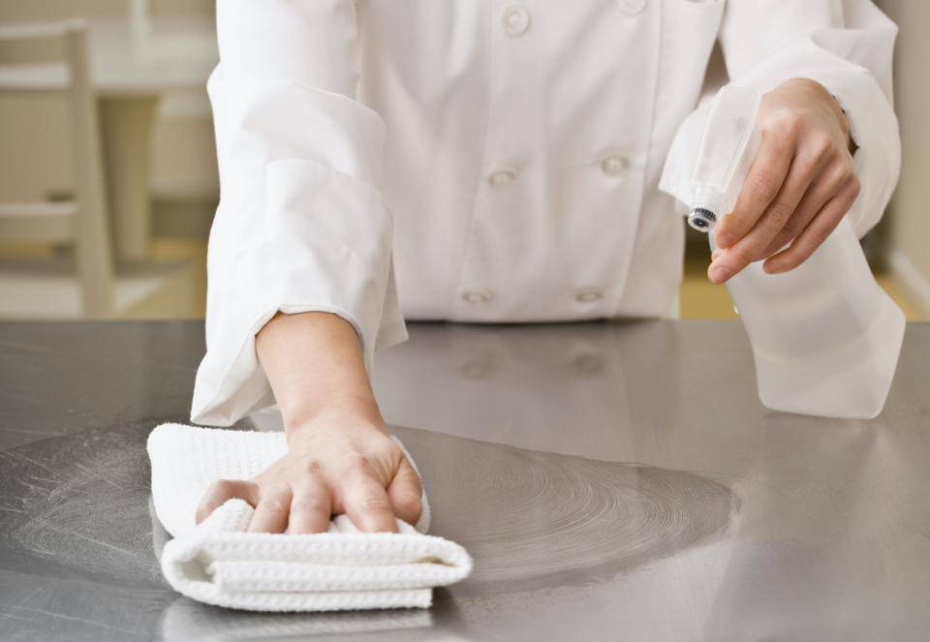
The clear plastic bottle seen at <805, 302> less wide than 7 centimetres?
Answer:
No.
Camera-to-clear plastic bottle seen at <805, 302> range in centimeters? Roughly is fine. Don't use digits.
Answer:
One hundred twenty-six centimetres.
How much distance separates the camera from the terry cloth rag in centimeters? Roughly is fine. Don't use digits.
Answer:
Eighty-nine centimetres.
